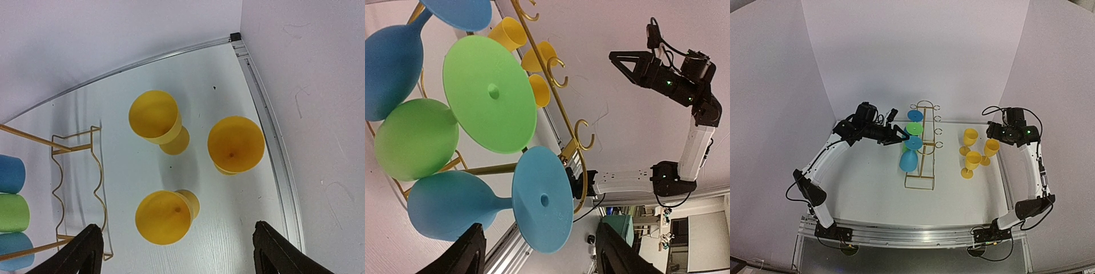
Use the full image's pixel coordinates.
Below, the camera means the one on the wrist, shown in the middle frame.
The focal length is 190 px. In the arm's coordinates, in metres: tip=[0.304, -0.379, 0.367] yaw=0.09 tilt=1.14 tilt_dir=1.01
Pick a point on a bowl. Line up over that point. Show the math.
Bowl: at (450, 205)
Where the gripper would land: (456, 218)
Offset right in the image ≈ -0.004 m
Offset up in the image ≈ 0.010 m
Image right, in the arm's axes = (cos(yaw), sin(yaw)) = (cos(0.09), sin(0.09)) = (0.996, 0.090)
Image up, in the arm's axes = (-sin(yaw), cos(yaw)) = (-0.090, 0.996)
Move = offset right × image right + offset up × image up = -0.004 × (0.996, 0.090) + 0.010 × (-0.090, 0.996) = (-0.005, 0.010) m
Target = tip + move = (0.304, -0.379) + (-0.005, 0.010) = (0.299, -0.369) m
Length of the move = √((-0.005)² + 0.010²) = 0.011 m
Already lined up (within 0.02 m)? 0.011 < 0.02, so yes
